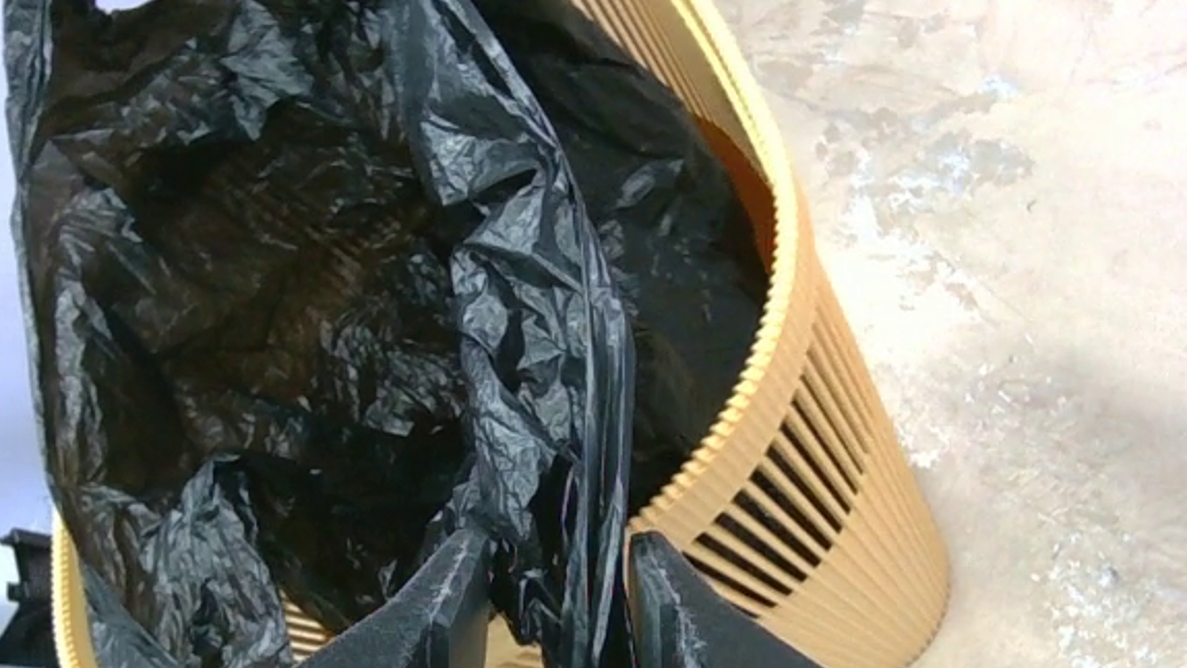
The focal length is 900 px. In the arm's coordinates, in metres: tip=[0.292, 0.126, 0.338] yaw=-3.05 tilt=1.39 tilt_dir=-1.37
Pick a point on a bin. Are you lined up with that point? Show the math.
Bin: at (790, 509)
Going straight down, the gripper lands at: (555, 609)
Offset right in the image ≈ 0.019 m
Offset up in the image ≈ 0.047 m
Image right, in the arm's axes = (cos(yaw), sin(yaw)) = (cos(-3.05), sin(-3.05)) = (-0.996, -0.091)
Image up, in the arm's axes = (-sin(yaw), cos(yaw)) = (0.091, -0.996)
Move = offset right × image right + offset up × image up = 0.019 × (-0.996, -0.091) + 0.047 × (0.091, -0.996) = (-0.015, -0.049) m
Target = tip + move = (0.292, 0.126) + (-0.015, -0.049) = (0.277, 0.077) m
Distance to move = √((-0.015)² + (-0.049)²) = 0.051 m
Lined up (within 0.02 m)? 0.051 ≥ 0.02, so no
